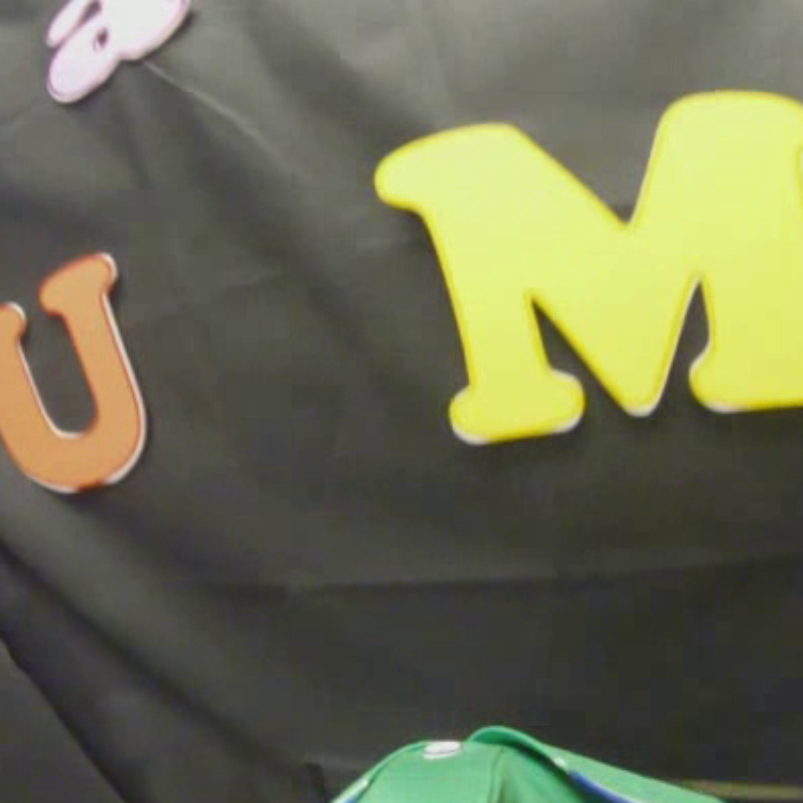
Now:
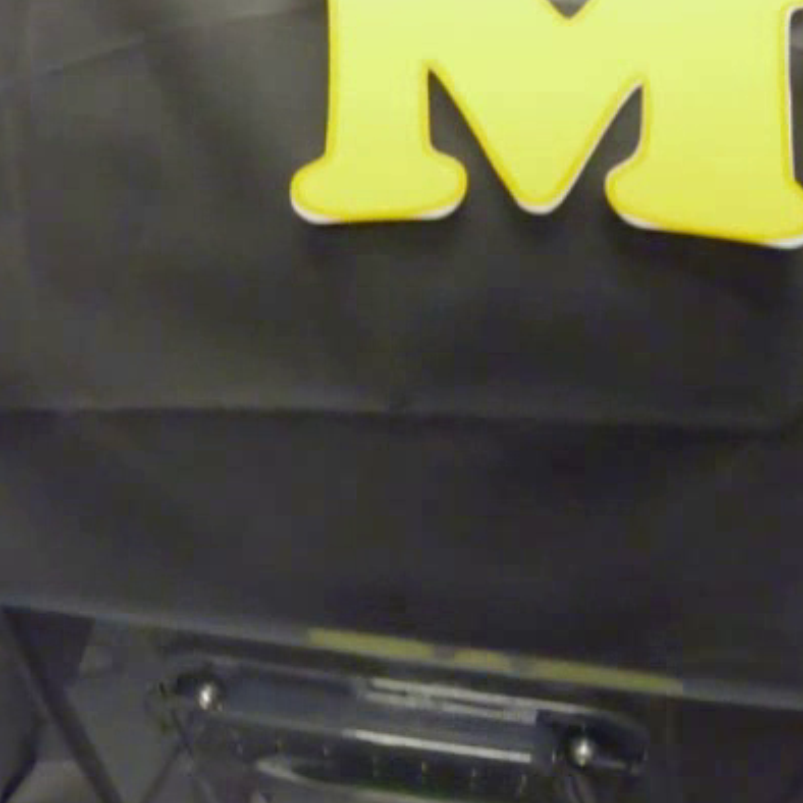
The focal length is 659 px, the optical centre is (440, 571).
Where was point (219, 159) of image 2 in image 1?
[383, 380]
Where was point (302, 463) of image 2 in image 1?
[498, 614]
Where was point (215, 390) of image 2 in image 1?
[421, 566]
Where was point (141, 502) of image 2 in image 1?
[371, 648]
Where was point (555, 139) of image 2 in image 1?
[642, 346]
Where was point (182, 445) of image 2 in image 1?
[400, 606]
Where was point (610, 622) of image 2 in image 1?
[755, 706]
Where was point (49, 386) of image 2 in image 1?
[280, 566]
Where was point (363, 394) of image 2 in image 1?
[538, 561]
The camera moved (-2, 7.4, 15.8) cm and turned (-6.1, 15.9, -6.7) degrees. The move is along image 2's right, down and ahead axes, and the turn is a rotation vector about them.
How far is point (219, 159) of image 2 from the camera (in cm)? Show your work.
Same point in image 1: (383, 380)
Lens distortion: too large to triangulate
Estimated depth ≈ 35.1 cm
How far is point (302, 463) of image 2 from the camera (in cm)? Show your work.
Same point in image 1: (498, 614)
Lens distortion: too large to triangulate
Estimated depth ≈ 51.6 cm
